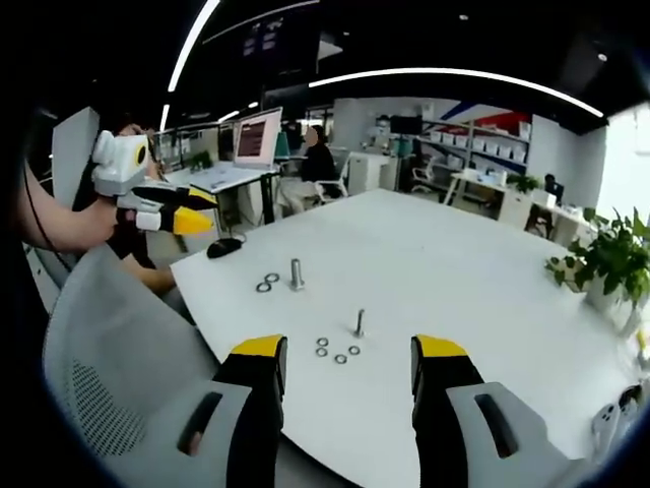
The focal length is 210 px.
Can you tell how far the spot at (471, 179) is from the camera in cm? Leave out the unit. 249
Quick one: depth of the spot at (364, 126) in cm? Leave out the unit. 549
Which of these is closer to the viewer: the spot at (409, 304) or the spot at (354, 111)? spot at (409, 304)
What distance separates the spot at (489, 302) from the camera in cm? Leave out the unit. 39
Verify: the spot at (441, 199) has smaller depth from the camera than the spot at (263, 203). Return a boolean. false
